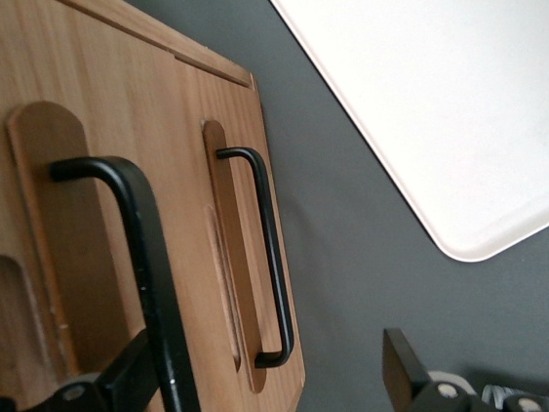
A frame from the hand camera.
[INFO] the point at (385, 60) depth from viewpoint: 0.347 m.
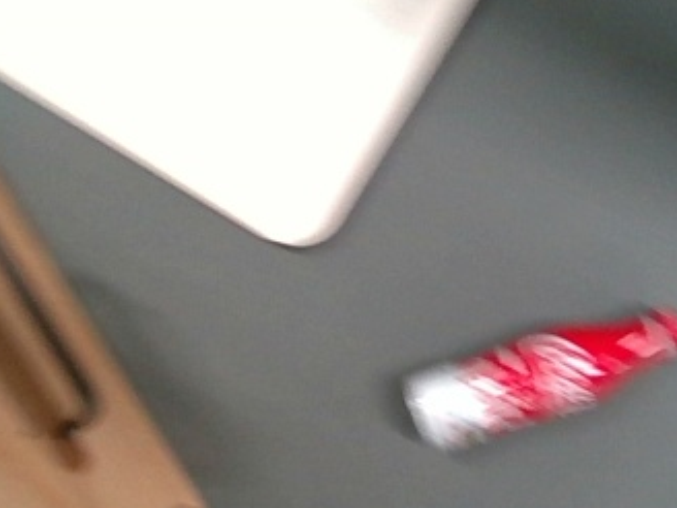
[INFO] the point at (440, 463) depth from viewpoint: 0.577 m.
